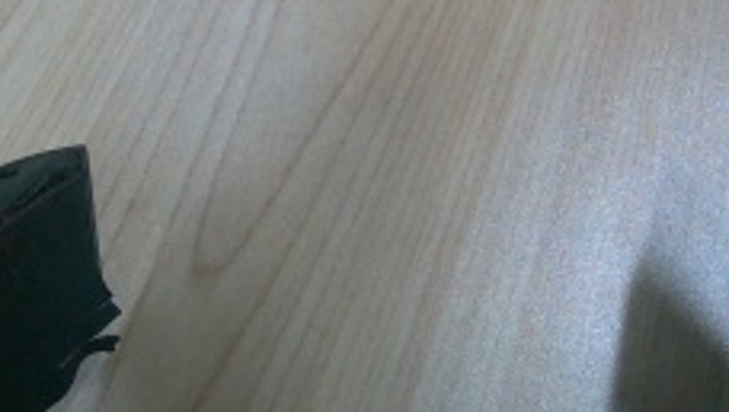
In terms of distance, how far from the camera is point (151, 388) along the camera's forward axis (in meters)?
0.100

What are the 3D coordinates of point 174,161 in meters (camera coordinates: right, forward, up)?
(-0.031, 0.113, 0.007)

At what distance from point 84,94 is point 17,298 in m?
0.055

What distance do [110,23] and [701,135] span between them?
10.5 cm

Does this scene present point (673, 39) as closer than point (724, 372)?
No

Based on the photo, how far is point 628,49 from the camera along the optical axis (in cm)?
12.2

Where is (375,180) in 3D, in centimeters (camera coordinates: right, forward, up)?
(0.2, 11.2, 0.4)

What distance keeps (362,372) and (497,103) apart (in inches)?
1.96

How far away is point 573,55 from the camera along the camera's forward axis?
0.122m

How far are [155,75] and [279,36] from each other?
0.075 feet

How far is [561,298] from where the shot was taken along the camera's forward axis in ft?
0.346

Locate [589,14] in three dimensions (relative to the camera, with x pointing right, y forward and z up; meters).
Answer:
(0.041, 0.125, 0.035)

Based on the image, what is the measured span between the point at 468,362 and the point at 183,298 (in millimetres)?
43

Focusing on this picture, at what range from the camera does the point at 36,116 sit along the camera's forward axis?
116mm

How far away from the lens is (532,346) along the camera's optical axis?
0.103 metres

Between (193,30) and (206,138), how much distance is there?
23mm

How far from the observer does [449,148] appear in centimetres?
11.5

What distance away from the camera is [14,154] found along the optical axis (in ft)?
0.373

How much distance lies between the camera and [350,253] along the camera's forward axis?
0.354 feet
